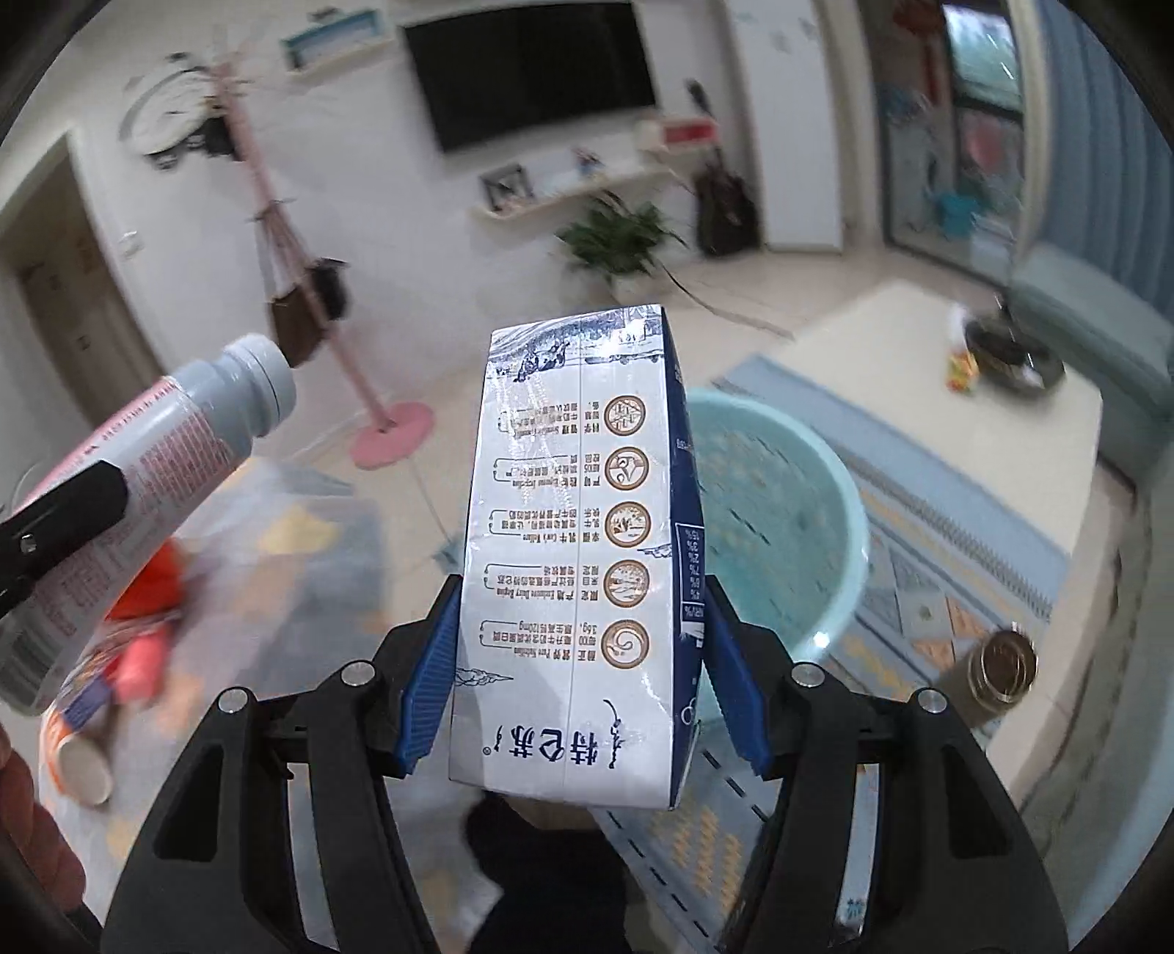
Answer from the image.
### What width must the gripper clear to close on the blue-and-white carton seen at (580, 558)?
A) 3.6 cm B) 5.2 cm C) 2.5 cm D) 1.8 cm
B

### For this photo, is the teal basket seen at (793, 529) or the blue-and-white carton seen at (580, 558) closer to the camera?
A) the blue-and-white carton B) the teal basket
A

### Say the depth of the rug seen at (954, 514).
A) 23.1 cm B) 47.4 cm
B

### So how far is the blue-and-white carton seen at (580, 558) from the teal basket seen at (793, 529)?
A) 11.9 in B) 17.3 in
A

